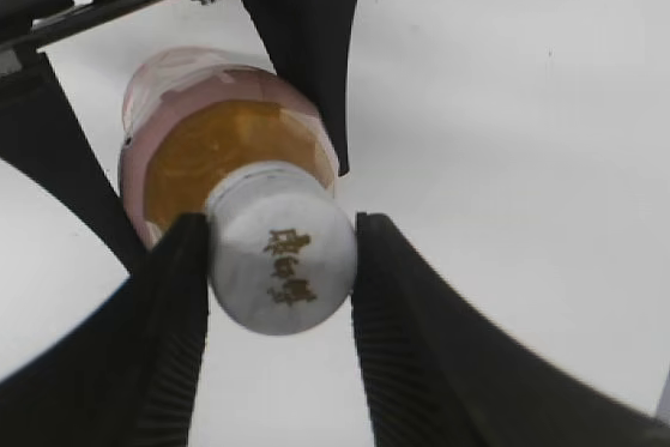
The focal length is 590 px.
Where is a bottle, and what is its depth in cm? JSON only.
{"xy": [227, 144], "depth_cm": 14.4}
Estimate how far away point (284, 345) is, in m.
0.36
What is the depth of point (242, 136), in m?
0.15
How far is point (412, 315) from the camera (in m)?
0.08
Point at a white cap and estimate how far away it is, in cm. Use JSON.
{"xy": [284, 255], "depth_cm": 11.1}
